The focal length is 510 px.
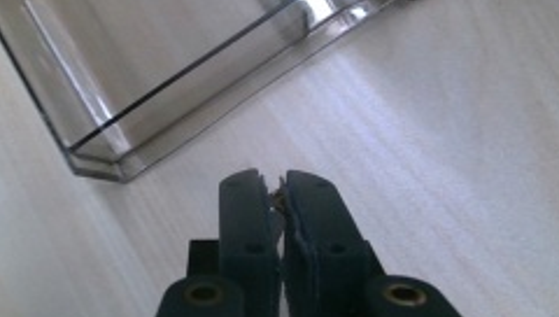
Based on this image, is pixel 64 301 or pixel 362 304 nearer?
pixel 362 304

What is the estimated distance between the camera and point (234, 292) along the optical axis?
70 millimetres

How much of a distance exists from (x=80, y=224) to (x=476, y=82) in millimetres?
116

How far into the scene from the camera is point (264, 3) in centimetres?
14.6

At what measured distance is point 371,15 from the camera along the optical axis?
14.4 cm

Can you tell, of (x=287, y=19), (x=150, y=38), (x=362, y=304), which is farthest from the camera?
(x=150, y=38)

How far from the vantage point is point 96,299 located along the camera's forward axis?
0.14 m

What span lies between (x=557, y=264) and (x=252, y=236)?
9.3 cm

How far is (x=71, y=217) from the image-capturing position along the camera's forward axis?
0.462 feet

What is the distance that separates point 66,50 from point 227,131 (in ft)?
0.18

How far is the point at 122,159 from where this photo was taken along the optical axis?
0.466 ft

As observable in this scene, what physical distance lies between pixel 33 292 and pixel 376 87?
0.11 metres

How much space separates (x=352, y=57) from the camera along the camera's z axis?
143 millimetres

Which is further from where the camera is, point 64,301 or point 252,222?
point 64,301

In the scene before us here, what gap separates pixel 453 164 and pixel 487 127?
0.01 metres

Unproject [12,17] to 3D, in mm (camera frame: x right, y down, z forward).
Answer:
(-82, -44, 150)

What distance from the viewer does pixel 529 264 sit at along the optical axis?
0.14 m

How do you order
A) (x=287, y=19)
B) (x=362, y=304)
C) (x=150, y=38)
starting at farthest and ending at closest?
(x=150, y=38) → (x=287, y=19) → (x=362, y=304)

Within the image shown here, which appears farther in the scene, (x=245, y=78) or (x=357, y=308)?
(x=245, y=78)

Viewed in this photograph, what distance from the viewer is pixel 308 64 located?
14.4 cm

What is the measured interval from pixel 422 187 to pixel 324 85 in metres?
0.04

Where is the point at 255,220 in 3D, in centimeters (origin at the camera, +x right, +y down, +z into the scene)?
(-0.4, 1.0, 8.5)

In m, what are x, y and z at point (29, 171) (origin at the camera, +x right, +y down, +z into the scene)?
(-0.074, 0.004, 0.143)
